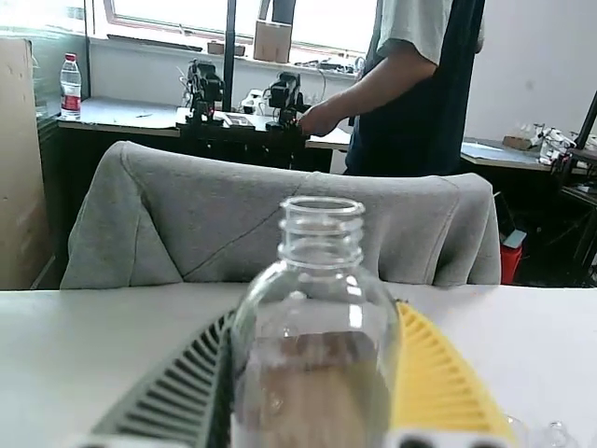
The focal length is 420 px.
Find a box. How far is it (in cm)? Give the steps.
Location: (272, 41)
Opposite edges: (254, 39), (290, 44)
Size in the image = √((290 - 254)² + (44 - 39)²) = 36 px
Real size ≈ 20.8 cm
Depth = focal length × real size / size in the image = 420 × 20.8 / 36 = 242.7 cm
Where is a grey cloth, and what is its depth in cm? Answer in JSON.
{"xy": [164, 218], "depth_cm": 49.3}
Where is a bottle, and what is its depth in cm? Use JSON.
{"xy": [69, 75], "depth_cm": 176.3}
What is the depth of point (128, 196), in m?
0.474
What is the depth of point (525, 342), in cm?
52.6
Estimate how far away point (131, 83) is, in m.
2.383
